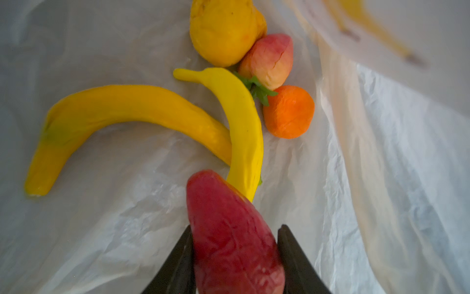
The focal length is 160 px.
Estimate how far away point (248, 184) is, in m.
0.134
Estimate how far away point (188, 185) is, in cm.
9.1
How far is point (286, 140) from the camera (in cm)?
22.0
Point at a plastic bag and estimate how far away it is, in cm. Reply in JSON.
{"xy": [87, 239], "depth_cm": 13.3}
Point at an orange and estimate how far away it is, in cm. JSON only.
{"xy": [289, 111], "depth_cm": 17.9}
